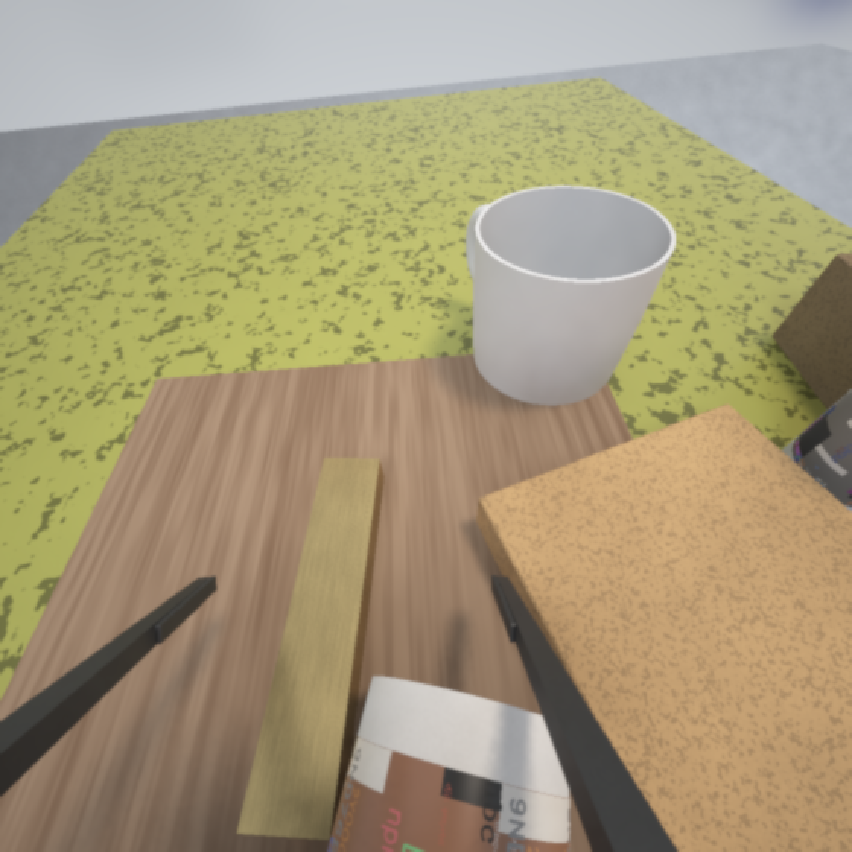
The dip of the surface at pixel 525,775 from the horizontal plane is 31°.
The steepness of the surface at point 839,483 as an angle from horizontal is 90°.
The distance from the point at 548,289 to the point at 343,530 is 13.8 centimeters.
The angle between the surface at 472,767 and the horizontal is 5°.
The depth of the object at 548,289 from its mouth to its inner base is 7.7 centimeters.
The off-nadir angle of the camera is 38°.
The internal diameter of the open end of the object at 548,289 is 9.0 centimeters.
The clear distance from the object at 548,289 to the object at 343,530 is 8.7 centimeters.
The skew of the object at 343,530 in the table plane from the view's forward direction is 6°.
